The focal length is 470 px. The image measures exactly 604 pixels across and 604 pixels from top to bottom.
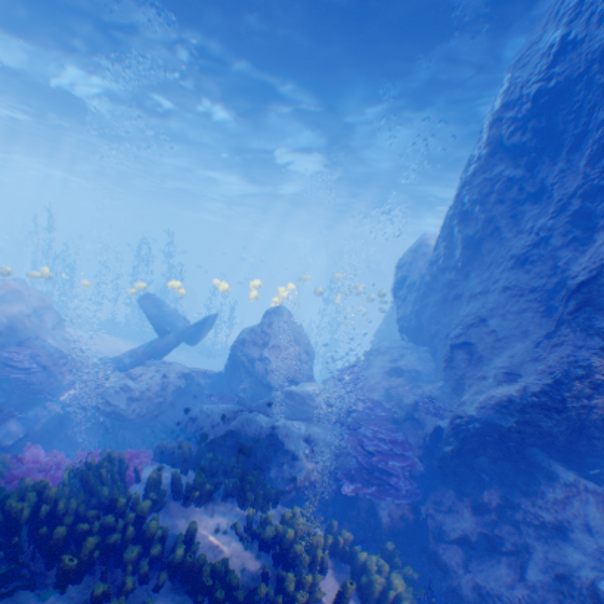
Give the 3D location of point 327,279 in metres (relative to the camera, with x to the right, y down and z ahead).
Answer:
(2.52, -2.10, 54.97)

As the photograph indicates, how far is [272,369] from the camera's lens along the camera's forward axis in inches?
573

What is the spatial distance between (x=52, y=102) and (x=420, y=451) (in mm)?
24780

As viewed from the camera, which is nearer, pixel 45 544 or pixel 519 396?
pixel 45 544

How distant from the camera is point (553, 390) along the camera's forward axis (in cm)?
771

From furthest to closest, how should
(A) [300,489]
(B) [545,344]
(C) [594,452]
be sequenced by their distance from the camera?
(A) [300,489] > (B) [545,344] > (C) [594,452]

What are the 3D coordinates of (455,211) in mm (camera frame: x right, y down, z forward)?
(3860, -2192, 13162)

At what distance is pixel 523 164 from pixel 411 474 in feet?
23.1

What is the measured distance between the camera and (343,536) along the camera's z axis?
785 centimetres

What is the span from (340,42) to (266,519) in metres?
13.0

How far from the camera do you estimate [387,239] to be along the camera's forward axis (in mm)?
49055

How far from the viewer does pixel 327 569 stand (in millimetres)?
6994

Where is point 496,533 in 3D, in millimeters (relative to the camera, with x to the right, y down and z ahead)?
(3357, 4074, 8153)

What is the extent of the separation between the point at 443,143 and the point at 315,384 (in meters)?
12.8

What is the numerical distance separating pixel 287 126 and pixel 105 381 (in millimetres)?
14239

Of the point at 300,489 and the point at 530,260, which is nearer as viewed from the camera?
the point at 300,489

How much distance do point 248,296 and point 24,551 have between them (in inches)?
761

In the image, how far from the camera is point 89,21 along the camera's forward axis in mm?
15591

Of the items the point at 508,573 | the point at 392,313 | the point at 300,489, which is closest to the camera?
the point at 508,573

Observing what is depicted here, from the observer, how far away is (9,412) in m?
12.6

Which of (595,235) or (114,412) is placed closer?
(595,235)

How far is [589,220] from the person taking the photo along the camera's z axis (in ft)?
30.5

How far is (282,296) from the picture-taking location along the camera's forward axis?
24.1 metres
